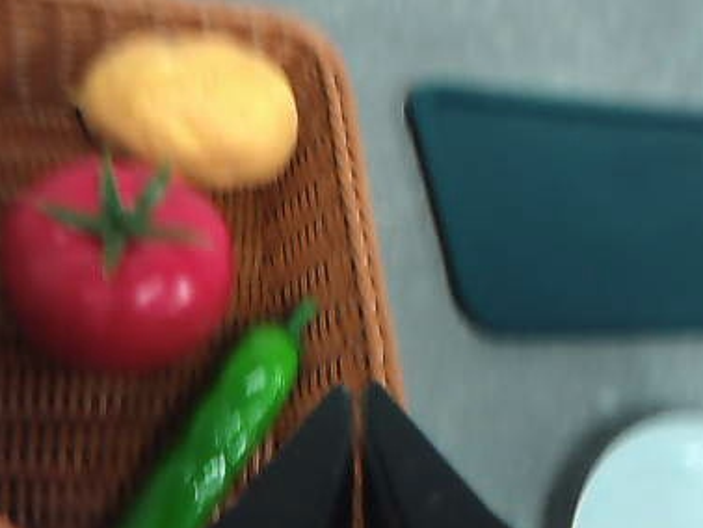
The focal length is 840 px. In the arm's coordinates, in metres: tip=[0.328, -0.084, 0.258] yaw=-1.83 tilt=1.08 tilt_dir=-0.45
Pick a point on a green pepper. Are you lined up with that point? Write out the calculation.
Green pepper: at (201, 460)
Going straight down, the gripper lands: below the picture
Gap right in the picture ~ 0.004 m
Gap up in the picture ~ 0.067 m
Picture right, in the arm's axes = (cos(yaw), sin(yaw)) = (cos(-1.83), sin(-1.83)) = (-0.256, -0.967)
Picture up, in the arm's axes = (-sin(yaw), cos(yaw)) = (0.967, -0.256)
Move = gap right * picture right + gap up * picture up = 0.004 * (-0.256, -0.967) + 0.067 * (0.967, -0.256) = (0.064, -0.021) m
New position = tip + move = (0.328, -0.084) + (0.064, -0.021) = (0.392, -0.105) m
Distance to move = sqrt(0.064**2 + (-0.021)**2) = 0.067 m
Lined up (within 0.02 m)? 0.067 >= 0.02, so no
